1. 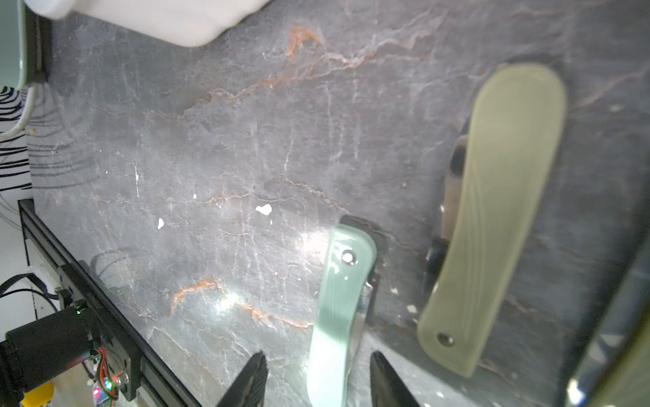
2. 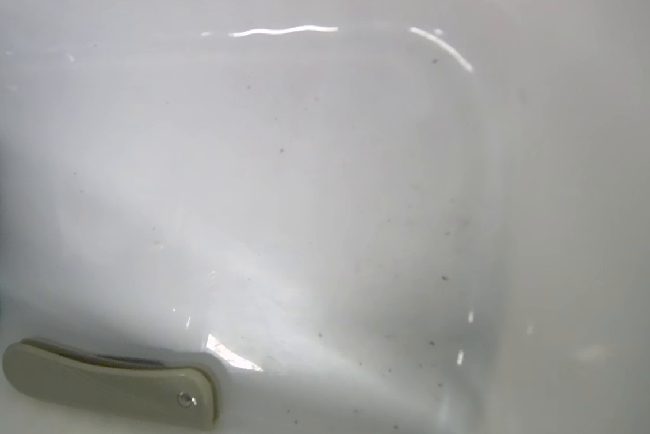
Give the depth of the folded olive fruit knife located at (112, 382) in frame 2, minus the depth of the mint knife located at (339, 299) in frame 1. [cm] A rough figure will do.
4 centimetres
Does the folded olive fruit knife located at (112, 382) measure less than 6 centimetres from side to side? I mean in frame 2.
yep
